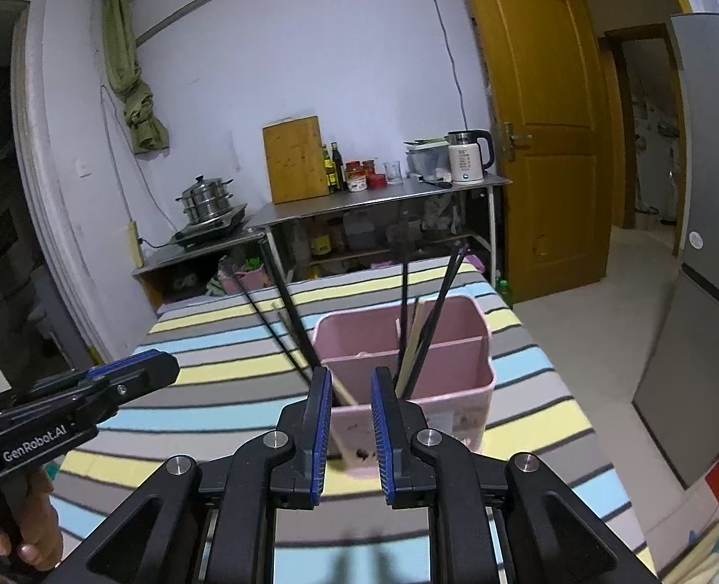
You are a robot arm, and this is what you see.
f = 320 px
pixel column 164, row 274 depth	1.494 m
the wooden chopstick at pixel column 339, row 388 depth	0.269 m
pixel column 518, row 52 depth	1.062 m
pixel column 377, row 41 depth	1.331 m
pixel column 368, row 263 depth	1.745 m
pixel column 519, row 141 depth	1.265 m
